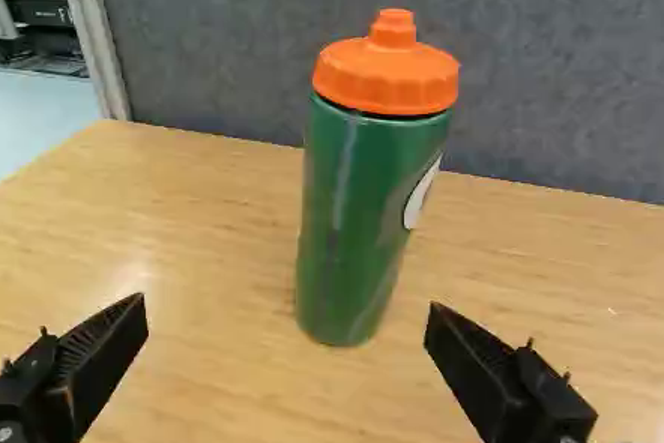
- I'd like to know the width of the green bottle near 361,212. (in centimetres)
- 6.6 cm
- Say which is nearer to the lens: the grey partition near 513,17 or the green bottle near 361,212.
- It looks like the green bottle is nearer.
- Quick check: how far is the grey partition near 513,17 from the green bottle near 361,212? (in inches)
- Just about 13.8 in.
